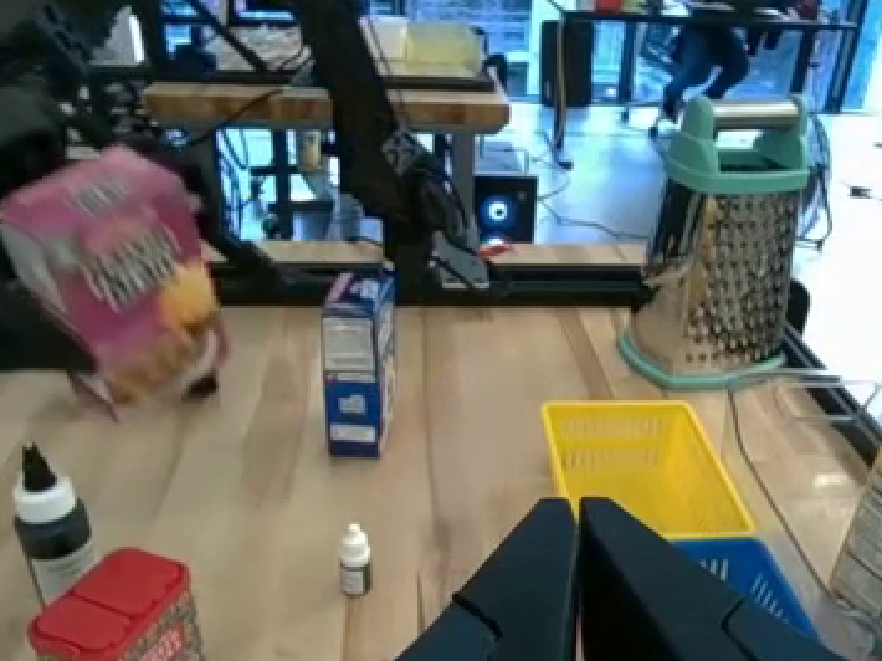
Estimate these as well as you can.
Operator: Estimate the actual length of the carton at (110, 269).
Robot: 12.4 cm
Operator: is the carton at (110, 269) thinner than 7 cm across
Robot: No
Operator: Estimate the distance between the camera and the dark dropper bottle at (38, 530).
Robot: 41.4 cm
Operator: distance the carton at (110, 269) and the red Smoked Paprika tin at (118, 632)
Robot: 16.8 cm
